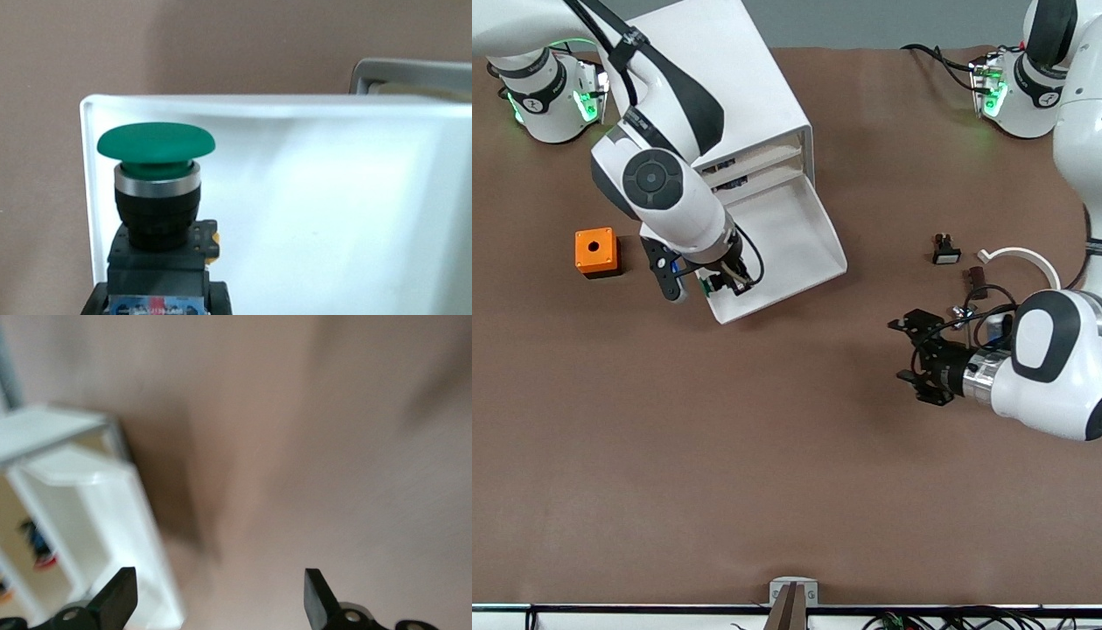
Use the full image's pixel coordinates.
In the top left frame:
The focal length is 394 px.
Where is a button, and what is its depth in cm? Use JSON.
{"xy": [156, 142], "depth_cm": 12.5}
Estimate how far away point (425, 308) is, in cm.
27.3
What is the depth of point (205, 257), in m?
0.133
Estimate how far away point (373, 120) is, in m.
0.229
